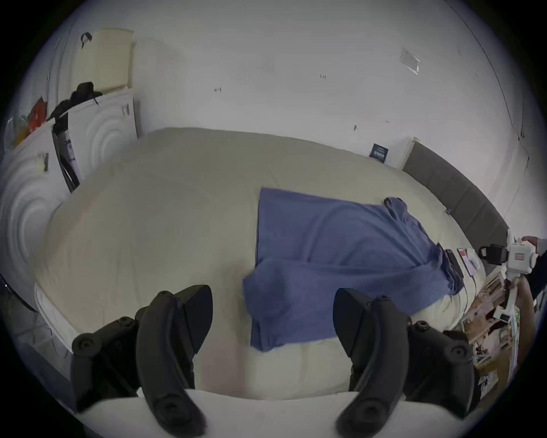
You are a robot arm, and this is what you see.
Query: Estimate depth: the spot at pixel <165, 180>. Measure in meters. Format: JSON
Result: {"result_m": 0.401}
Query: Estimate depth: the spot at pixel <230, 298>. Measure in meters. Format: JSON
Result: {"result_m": 0.222}
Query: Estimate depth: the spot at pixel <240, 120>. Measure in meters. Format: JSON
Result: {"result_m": 0.912}
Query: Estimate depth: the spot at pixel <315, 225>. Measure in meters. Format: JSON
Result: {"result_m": 0.360}
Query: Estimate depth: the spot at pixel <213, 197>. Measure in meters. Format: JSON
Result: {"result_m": 0.380}
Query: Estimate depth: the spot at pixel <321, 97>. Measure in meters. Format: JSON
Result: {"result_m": 0.822}
